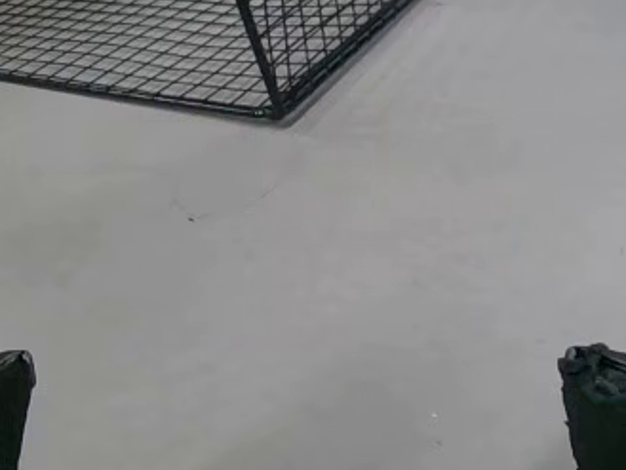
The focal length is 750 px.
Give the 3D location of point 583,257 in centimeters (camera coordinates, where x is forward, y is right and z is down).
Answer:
(19.9, 6.8, 0.6)

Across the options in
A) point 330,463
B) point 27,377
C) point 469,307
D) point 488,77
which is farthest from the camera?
point 488,77

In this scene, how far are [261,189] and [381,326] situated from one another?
7.2 centimetres

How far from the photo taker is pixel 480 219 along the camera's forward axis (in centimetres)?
21.5

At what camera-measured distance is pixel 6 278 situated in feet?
0.692

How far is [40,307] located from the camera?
0.654 feet

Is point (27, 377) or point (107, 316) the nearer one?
point (27, 377)

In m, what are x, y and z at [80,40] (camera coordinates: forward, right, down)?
(0.351, -0.109, -0.091)

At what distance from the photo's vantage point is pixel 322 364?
175mm

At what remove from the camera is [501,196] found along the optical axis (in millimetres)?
223

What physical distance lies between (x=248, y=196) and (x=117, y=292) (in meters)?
0.054

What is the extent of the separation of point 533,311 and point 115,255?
0.115m

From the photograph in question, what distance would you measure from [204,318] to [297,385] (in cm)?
3.4

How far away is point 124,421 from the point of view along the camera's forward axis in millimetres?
164

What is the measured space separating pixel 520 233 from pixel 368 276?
43mm

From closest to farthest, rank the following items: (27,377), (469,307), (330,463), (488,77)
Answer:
(27,377) → (330,463) → (469,307) → (488,77)

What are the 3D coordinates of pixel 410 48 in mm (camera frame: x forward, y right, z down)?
(306, 37, -72)

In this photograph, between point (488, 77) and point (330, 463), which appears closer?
point (330, 463)

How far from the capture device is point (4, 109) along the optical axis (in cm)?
29.9

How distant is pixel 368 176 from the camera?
0.238 meters

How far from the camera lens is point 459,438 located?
15.4cm

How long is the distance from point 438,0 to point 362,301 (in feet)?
0.634

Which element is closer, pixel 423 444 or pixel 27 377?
pixel 27 377
